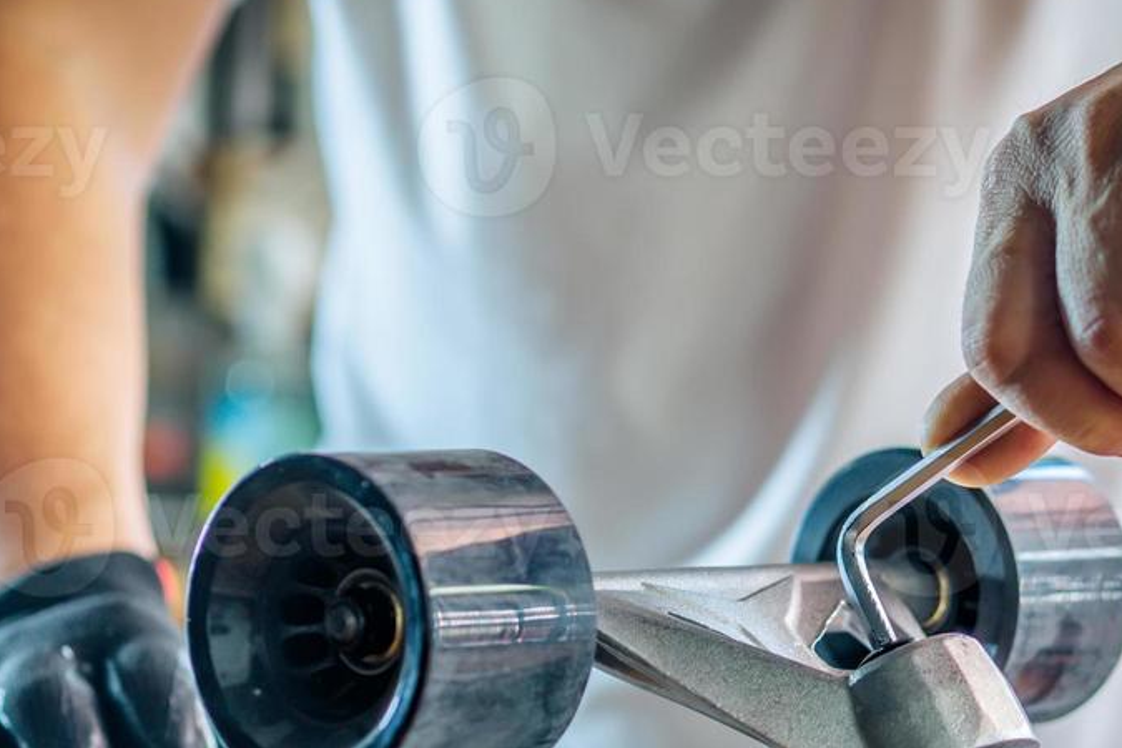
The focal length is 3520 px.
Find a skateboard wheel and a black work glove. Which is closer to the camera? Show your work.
Skateboard wheel: at (391, 622), depth ≈ 73.1 cm
Black work glove: at (39, 745), depth ≈ 81.2 cm
Comparison: 73.1 < 81.2
Closer: skateboard wheel
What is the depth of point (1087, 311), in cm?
70.6
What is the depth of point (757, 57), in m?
1.069
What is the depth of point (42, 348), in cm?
101.2
